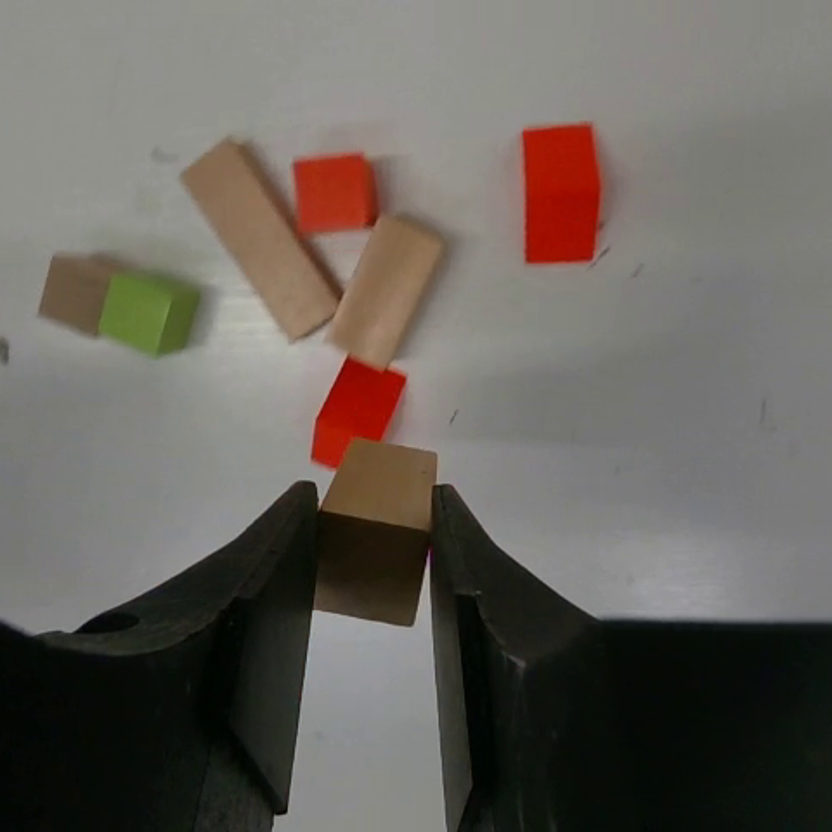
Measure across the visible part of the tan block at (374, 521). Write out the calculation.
True size ≈ 4.1 cm
Edges: (361, 617), (386, 442)
Size in the image = √((386 - 361)² + (617 - 442)²) = 177 px
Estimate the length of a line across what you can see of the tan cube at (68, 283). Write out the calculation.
True size ≈ 2.4 cm
Edges: (47, 275), (105, 298)
Size in the image = √((105 - 47)² + (298 - 275)²) = 62 px
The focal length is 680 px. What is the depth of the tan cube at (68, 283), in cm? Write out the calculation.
Depth = focal length × true size / size in the image = 680 × 2.4 / 62 = 26.3 cm
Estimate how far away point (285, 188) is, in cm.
25.9
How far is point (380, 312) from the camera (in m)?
0.24
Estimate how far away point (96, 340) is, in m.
0.28
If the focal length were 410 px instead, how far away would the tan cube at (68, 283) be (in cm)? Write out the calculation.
Depth = focal length × true size / size in the image = 410 × 2.4 / 62 = 15.9 cm
